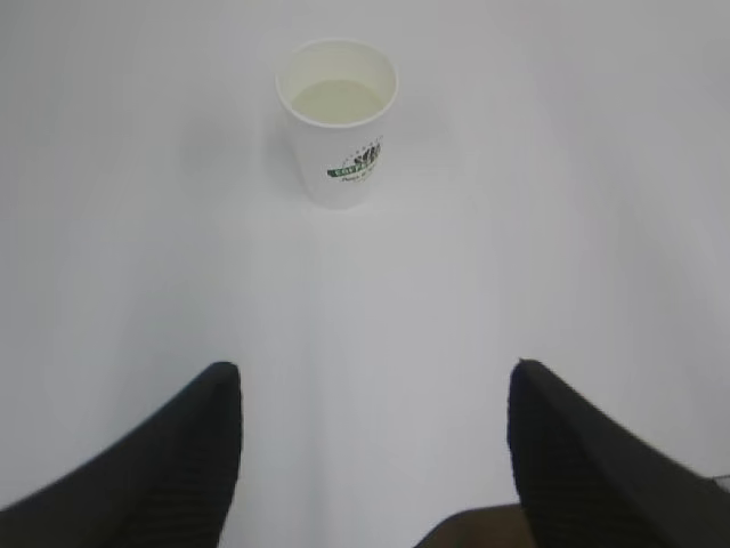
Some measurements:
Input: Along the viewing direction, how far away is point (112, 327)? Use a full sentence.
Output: Measured from the camera, point (112, 327) is 412 mm away.
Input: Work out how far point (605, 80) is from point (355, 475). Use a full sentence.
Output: Point (605, 80) and point (355, 475) sit about 439 mm from each other.
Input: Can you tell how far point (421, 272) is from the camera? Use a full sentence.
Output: The photo places point (421, 272) at a depth of 442 mm.
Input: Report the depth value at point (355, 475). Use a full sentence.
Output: The photo places point (355, 475) at a depth of 364 mm.
